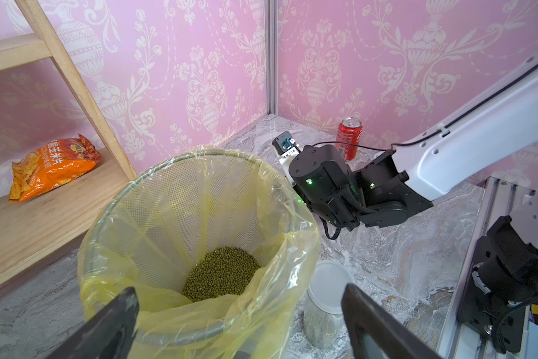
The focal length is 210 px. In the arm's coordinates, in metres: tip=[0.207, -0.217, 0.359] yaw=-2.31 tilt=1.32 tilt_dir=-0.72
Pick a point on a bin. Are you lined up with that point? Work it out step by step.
Bin: at (190, 194)
Going straight down, the gripper lands at: (255, 357)
Error right in the picture ≈ -0.099 m
Error up in the picture ≈ 0.210 m
Picture right, in the arm's axes = (cos(yaw), sin(yaw)) = (cos(-2.31), sin(-2.31)) = (-0.674, -0.739)
Picture up, in the arm's axes = (-sin(yaw), cos(yaw)) = (0.739, -0.674)
Move = error right × picture right + error up × picture up = -0.099 × (-0.674, -0.739) + 0.210 × (0.739, -0.674) = (0.222, -0.068) m
Goal = tip + move = (0.207, -0.217) + (0.222, -0.068) = (0.429, -0.285) m
Distance to move = √(0.222² + (-0.068)²) = 0.232 m
Lined up (within 0.02 m)? 0.232 ≥ 0.02, so no
